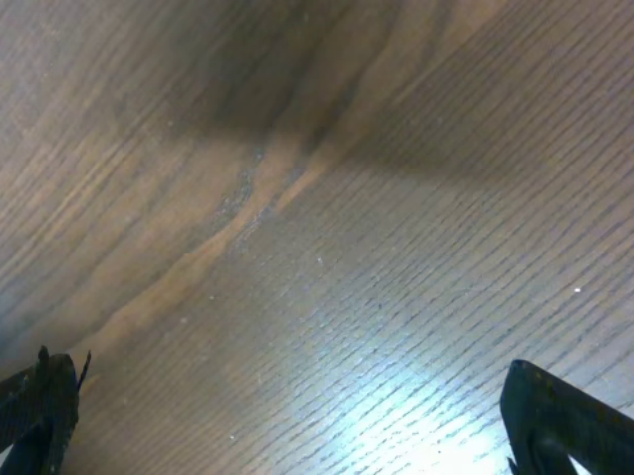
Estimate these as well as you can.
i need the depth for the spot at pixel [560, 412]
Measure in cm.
7.9
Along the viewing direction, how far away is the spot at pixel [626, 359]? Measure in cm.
19.2
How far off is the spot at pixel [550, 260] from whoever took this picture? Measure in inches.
7.6
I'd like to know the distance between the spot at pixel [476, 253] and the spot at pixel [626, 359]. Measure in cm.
7.6
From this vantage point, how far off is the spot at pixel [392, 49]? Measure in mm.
197
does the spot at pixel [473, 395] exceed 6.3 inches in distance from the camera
Yes.
